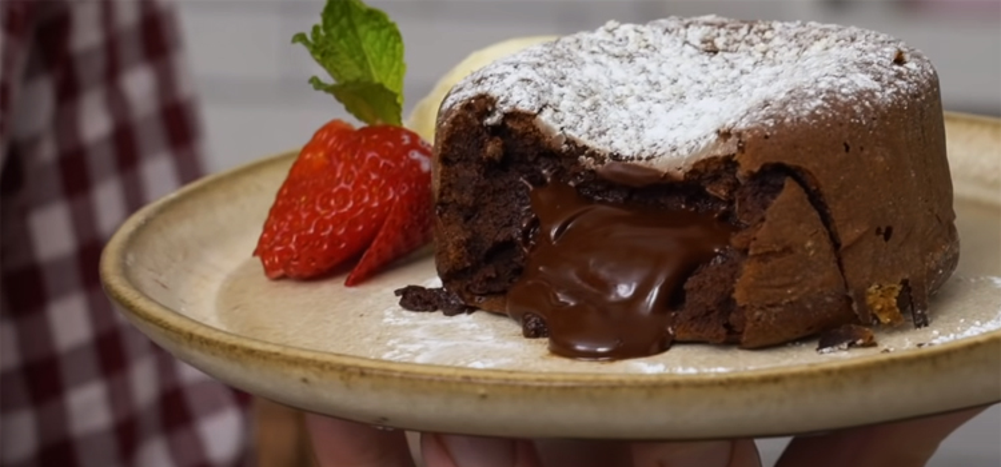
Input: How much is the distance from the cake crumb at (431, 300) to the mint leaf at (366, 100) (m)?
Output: Around 0.043 meters.
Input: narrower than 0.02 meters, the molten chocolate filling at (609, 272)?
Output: No.
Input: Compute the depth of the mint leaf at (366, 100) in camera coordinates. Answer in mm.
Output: Around 316 millimeters.
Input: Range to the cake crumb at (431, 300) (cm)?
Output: Around 28.9 centimeters.
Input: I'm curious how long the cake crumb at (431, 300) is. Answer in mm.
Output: Around 13 millimeters.
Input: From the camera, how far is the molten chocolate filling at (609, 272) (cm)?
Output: Around 26.7 centimeters.
